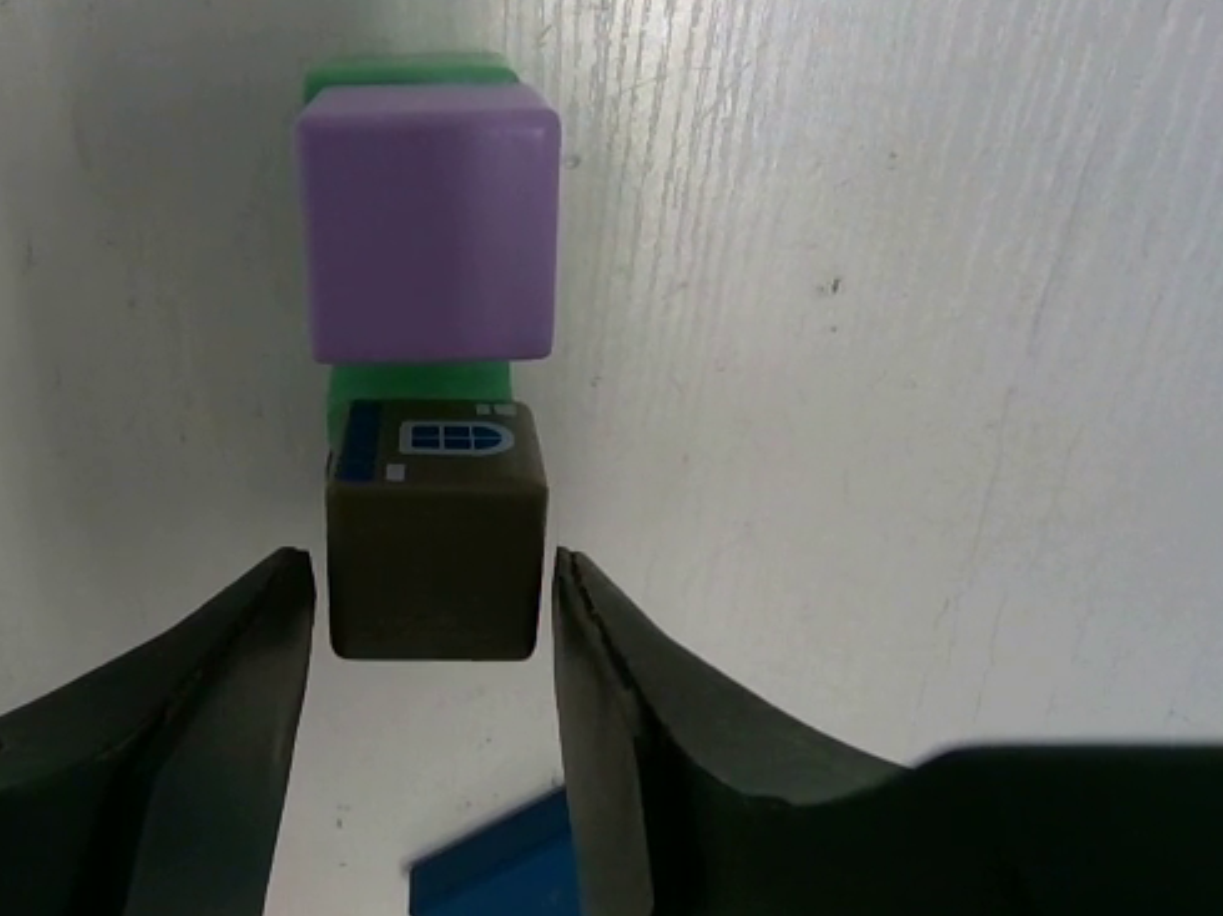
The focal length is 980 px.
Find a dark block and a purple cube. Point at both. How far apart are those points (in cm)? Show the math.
Dark block: pixel (435, 482), depth ≈ 13.0 cm
Purple cube: pixel (430, 183), depth ≈ 10.9 cm
Gap in the image plane ≈ 3.4 cm
Depth gap = 13.0 − 10.9 = 2.1 cm
Distance = √(gap in the image plane² + depth gap²) = √(3.4² + 2.1²) = 4.0 cm
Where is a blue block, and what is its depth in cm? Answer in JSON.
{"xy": [497, 894], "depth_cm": 22.8}
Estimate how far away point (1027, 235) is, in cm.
17.5
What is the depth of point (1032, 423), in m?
0.192
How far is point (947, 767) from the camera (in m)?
0.036
